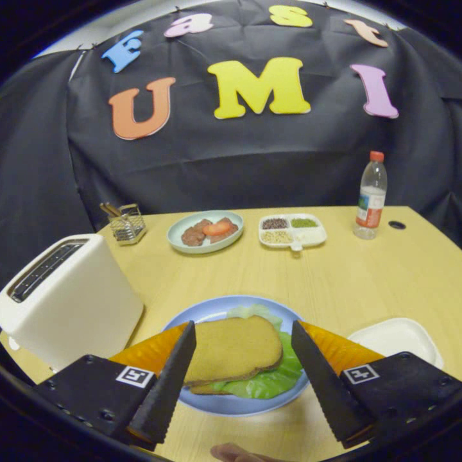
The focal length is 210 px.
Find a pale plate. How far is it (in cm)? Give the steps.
Pixel: (213, 215)
Edges: (168, 239), (243, 224)
Size in the image = sqrt((243 - 168)**2 + (239 - 224)**2) = 76 px
Physical size ~ 20.1 cm
Distance from the camera = focal length * physical size / size in the image = 210 * 20.1 / 76 = 55.5 cm
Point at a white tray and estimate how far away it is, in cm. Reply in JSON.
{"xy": [307, 236], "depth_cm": 46.2}
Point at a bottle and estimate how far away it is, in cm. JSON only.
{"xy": [373, 183], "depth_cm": 38.0}
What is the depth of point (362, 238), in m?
0.454
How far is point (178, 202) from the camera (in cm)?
79.7
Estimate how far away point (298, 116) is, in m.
0.620
